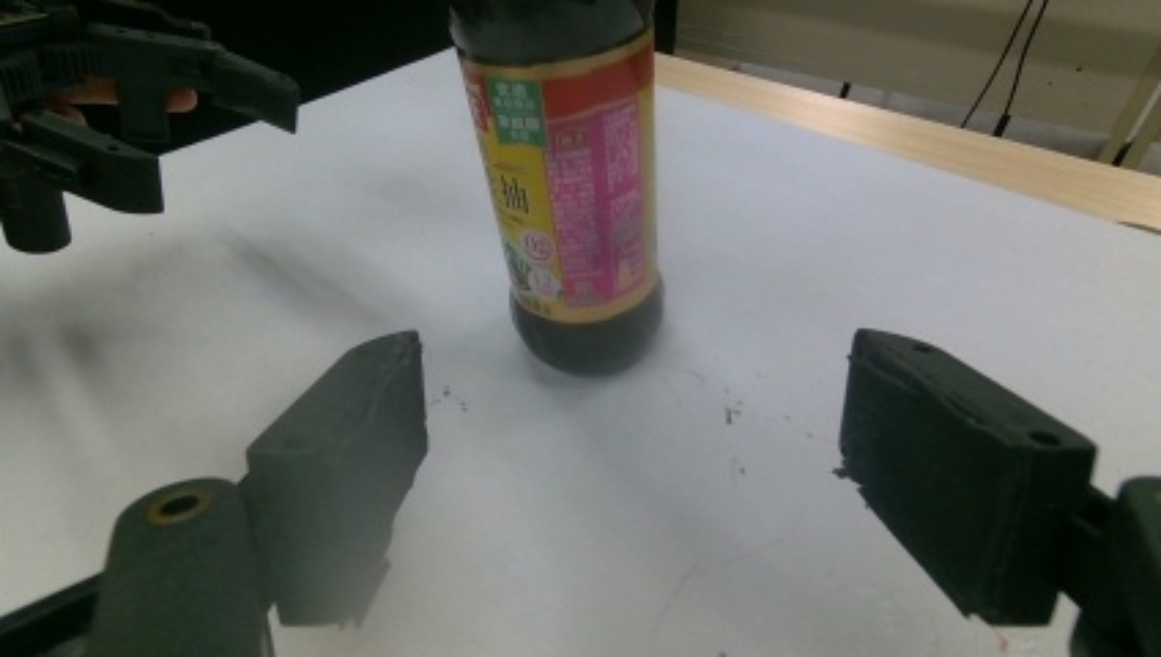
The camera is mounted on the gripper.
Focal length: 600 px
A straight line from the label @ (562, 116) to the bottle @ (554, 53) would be 1.7 cm long.
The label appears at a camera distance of 17.1 cm.
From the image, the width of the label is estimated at 5.4 cm.
